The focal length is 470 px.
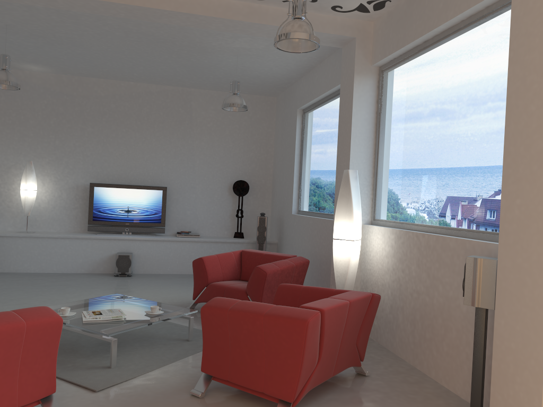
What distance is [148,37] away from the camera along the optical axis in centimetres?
624

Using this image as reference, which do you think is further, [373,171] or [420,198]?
[373,171]

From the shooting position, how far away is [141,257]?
27.4ft

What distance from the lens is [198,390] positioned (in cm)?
337

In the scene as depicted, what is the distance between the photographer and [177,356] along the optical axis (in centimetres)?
415

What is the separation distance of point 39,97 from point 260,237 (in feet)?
15.4

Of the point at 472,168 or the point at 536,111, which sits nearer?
the point at 536,111

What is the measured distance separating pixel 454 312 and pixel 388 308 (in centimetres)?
106

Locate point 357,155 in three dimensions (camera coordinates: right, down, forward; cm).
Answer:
(97, -55, 532)

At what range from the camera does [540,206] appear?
105 inches

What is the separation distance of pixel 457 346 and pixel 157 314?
262cm

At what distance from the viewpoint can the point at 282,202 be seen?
8.67 meters

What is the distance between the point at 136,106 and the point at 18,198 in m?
2.67

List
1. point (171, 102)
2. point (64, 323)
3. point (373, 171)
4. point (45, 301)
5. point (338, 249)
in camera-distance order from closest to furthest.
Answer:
point (64, 323), point (338, 249), point (373, 171), point (45, 301), point (171, 102)

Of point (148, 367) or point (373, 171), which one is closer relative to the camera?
point (148, 367)

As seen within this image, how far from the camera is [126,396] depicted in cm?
330

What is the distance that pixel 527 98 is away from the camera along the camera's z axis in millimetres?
2805

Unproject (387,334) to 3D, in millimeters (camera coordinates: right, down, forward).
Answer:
(1160, 1308, 4688)

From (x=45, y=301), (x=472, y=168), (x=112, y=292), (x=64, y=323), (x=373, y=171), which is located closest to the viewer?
(x=472, y=168)

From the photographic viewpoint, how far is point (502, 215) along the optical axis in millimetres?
2959

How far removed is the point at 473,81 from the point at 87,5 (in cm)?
377

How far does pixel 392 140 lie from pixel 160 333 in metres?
3.16

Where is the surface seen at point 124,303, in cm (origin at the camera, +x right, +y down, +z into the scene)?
(-150, 102, 479)
